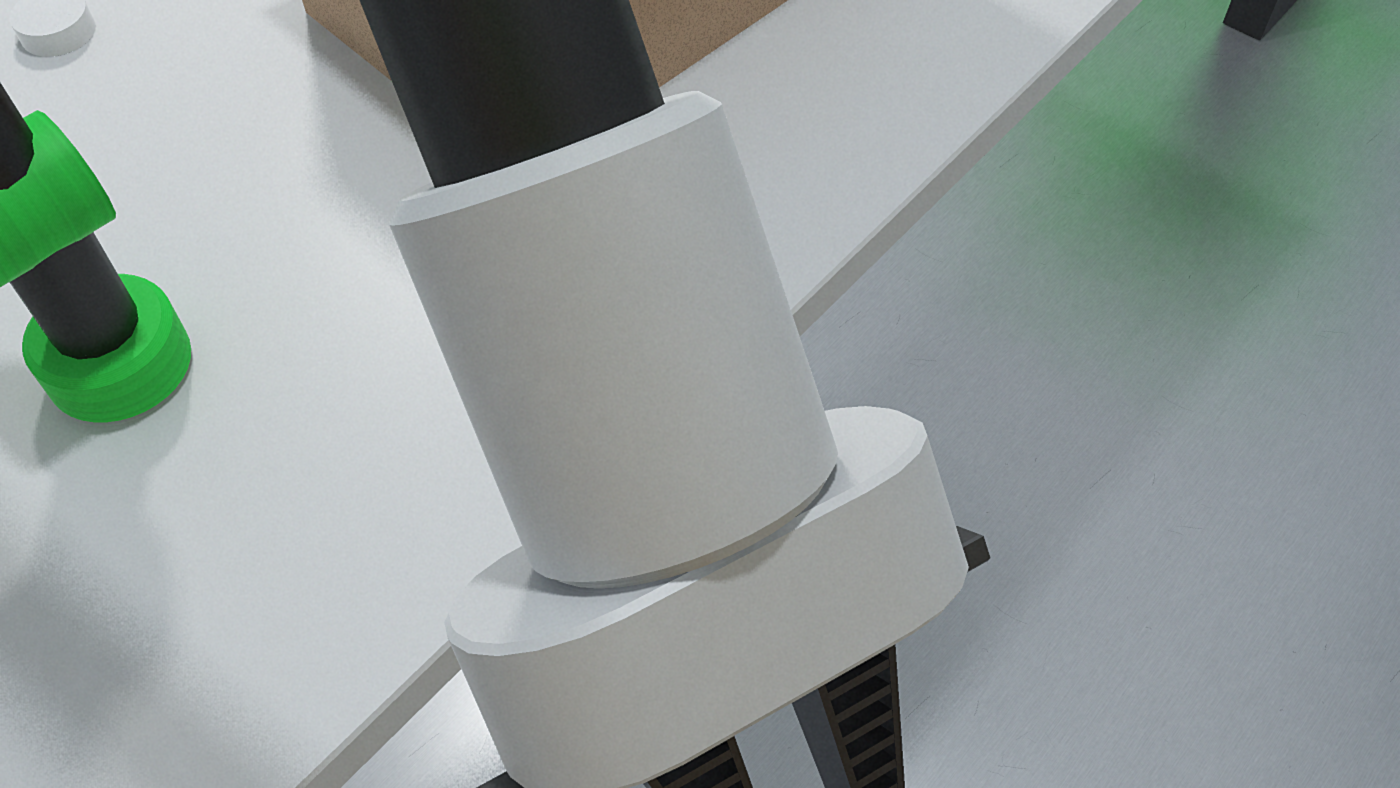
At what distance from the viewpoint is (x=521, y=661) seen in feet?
0.690

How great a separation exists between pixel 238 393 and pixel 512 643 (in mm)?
477

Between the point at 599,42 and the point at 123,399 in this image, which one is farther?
the point at 123,399

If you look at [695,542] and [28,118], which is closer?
[695,542]

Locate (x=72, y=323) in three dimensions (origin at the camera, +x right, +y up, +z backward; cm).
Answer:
(-28.0, 3.1, -59.3)

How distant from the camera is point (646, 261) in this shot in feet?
0.653

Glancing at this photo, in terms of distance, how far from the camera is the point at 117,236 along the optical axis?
0.704 m

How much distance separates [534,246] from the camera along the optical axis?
0.196m

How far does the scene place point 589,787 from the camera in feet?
0.708

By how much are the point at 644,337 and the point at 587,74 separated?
0.134ft

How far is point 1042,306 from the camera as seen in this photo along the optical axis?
1.753 meters

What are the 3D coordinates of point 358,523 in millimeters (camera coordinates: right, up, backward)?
(-155, -59, -603)

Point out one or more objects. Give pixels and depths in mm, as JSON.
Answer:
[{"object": "cap", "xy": [52, 25], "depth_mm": 776}]

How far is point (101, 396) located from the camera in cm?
61.5

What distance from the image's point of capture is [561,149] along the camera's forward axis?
19.9 centimetres

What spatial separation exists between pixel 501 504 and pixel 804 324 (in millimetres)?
188

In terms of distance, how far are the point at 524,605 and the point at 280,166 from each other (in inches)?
22.40

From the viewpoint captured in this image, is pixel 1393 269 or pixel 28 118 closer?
pixel 28 118
